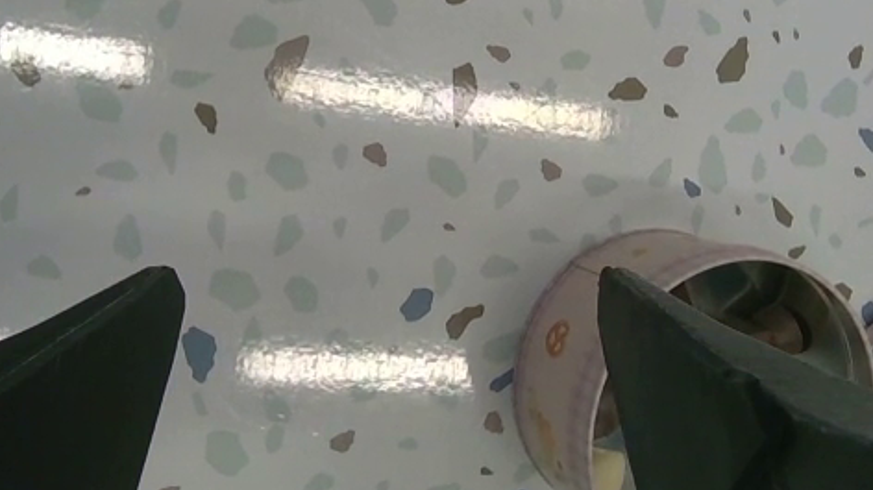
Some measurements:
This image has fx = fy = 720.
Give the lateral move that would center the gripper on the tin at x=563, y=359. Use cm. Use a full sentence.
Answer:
Compared with the fingertips, the tin at x=563, y=359 sits off to the side by 6.2 cm right.
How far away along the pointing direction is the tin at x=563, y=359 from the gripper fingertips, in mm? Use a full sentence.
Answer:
Projected onto the approach axis, the distance from the fingertips to the tin at x=563, y=359 comes to 48 mm.
